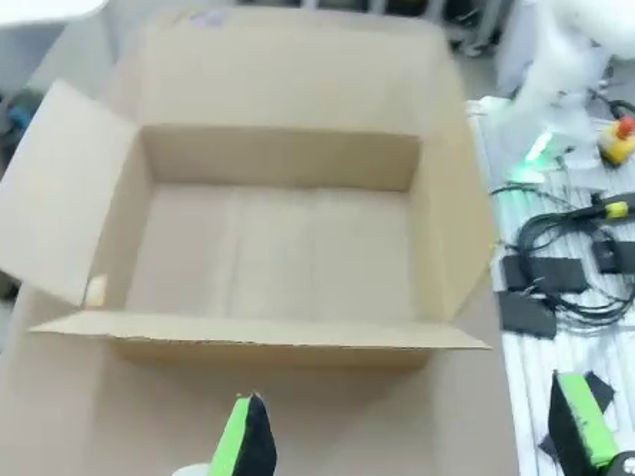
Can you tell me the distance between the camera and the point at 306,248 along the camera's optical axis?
63.7 centimetres

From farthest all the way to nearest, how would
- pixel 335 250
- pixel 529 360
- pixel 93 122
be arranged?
pixel 529 360, pixel 335 250, pixel 93 122

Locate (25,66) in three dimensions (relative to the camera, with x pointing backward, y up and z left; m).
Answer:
(-2.277, 0.875, 1.517)

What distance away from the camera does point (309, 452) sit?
1.622 feet

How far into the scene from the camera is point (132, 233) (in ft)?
1.976

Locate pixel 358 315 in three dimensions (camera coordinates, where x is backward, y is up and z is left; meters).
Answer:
(-0.586, -0.088, -0.046)

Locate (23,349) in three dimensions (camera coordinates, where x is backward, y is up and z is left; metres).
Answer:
(-0.535, -0.129, 0.348)

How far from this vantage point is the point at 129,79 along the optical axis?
814 mm

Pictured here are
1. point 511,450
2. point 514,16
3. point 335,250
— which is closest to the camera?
point 511,450

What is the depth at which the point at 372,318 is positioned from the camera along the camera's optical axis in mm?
586

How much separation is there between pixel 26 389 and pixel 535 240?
79.2cm

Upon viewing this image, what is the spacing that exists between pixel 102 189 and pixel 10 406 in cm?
26.9

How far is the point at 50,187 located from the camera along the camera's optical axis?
479 mm

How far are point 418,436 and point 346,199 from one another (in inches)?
12.62

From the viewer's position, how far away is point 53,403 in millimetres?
502

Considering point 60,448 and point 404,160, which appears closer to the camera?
point 60,448

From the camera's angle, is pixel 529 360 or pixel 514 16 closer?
pixel 529 360

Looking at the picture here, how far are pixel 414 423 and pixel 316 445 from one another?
105 millimetres

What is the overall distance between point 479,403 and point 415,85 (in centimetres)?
37.6

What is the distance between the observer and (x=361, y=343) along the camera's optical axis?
1.156 feet

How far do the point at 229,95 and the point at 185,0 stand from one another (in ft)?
8.012

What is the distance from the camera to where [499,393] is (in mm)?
536
